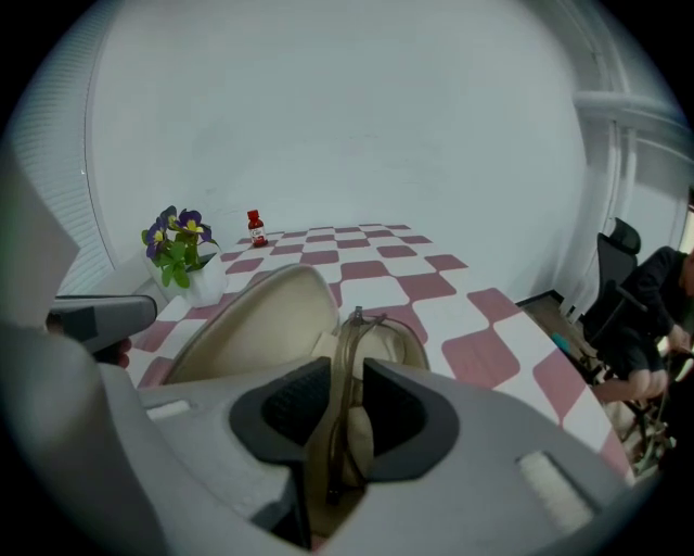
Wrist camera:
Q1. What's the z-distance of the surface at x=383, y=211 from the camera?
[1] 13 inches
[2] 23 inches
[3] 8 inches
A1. [2]

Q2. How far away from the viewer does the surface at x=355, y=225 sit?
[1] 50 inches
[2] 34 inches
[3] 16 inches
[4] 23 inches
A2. [4]

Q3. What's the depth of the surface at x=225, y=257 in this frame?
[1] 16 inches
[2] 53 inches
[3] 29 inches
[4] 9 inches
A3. [1]

